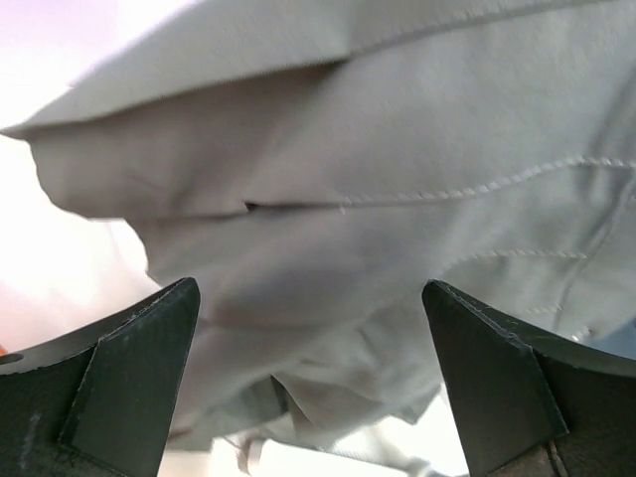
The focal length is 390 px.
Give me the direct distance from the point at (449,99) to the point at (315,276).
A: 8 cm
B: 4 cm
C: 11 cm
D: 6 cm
A: 8 cm
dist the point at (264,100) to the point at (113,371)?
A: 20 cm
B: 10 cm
B: 10 cm
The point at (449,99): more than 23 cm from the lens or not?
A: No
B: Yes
A: No
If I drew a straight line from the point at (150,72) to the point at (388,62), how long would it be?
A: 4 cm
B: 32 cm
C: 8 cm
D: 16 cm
C: 8 cm
